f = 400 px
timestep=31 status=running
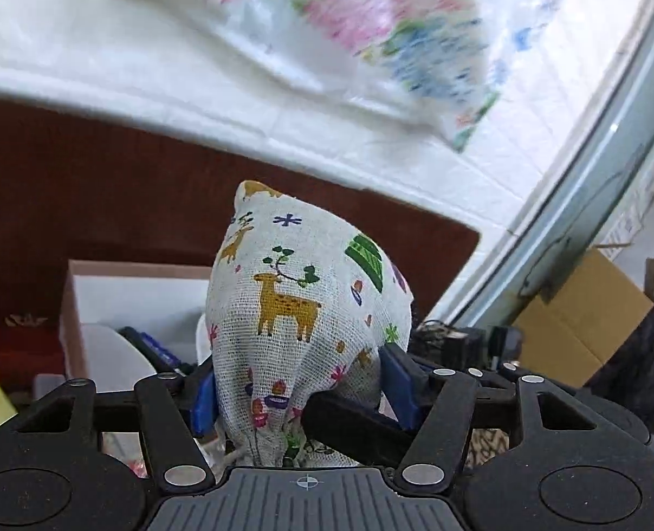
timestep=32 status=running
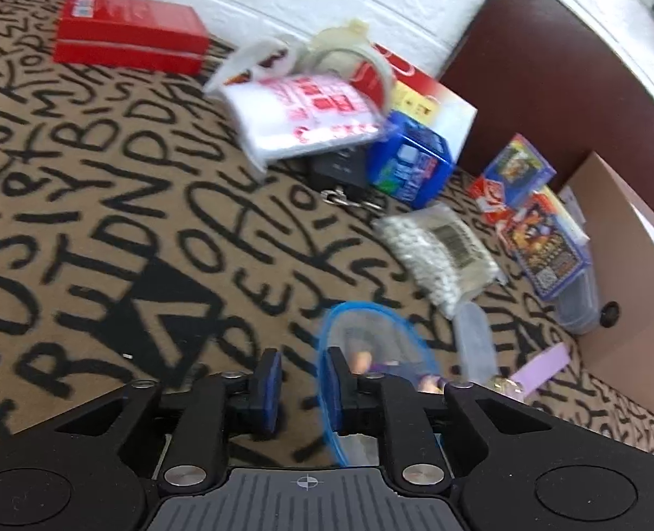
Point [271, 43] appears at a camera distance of 282mm.
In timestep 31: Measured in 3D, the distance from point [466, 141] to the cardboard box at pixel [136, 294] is 397mm.
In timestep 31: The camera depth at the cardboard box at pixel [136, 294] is 345mm.
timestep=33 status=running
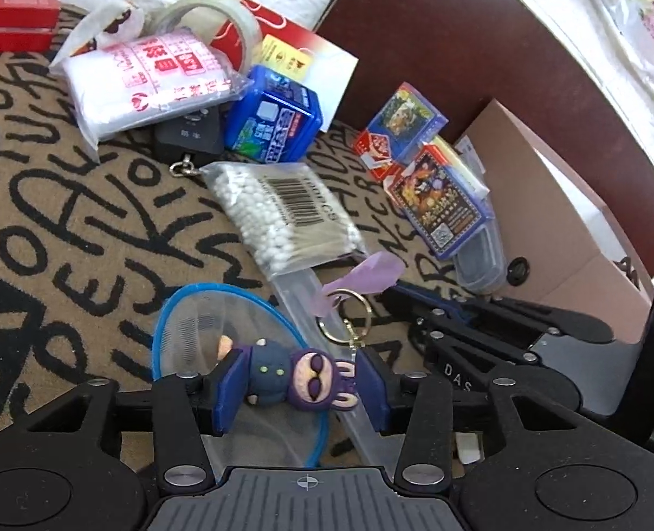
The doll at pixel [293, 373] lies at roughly 160mm from the camera.
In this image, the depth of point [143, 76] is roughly 205mm.
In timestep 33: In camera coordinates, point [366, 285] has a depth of 244mm.
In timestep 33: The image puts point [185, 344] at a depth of 166mm.
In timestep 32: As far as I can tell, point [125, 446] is 66mm from the camera.
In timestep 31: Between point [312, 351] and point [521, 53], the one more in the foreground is point [312, 351].
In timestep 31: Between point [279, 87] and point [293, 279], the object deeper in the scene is point [279, 87].
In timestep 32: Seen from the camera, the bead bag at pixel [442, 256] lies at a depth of 263mm.
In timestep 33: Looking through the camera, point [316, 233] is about 235mm away.
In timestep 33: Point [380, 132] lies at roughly 383mm from the camera.
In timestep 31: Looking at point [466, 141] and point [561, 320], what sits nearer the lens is point [466, 141].
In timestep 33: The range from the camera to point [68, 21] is 279mm.
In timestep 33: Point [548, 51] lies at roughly 389mm from the camera.
